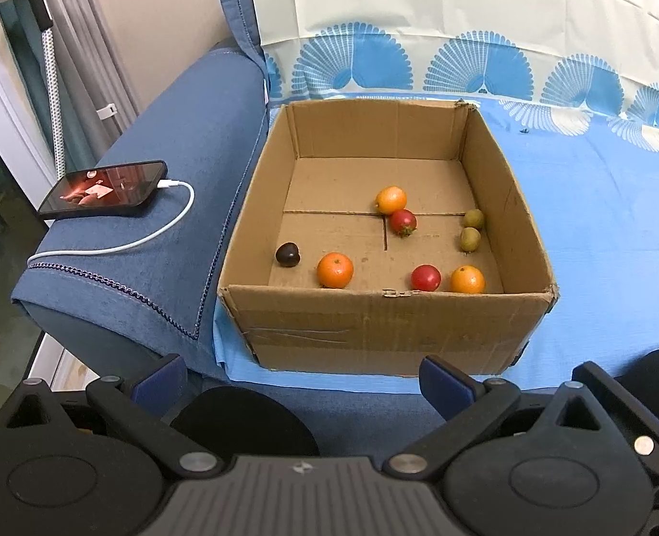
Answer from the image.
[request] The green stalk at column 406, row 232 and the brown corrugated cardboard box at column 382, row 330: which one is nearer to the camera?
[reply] the brown corrugated cardboard box
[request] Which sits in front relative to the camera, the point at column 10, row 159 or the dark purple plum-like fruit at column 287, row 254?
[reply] the dark purple plum-like fruit at column 287, row 254
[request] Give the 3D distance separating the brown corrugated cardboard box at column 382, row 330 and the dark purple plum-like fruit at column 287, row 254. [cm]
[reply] approx. 15.7 centimetres
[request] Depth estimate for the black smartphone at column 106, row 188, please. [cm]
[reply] approx. 32.1 centimetres
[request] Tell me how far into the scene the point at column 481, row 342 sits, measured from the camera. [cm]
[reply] approx. 29.5 centimetres
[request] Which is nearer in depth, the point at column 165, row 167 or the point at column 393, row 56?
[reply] the point at column 165, row 167
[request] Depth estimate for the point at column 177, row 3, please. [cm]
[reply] approx. 69.9 centimetres
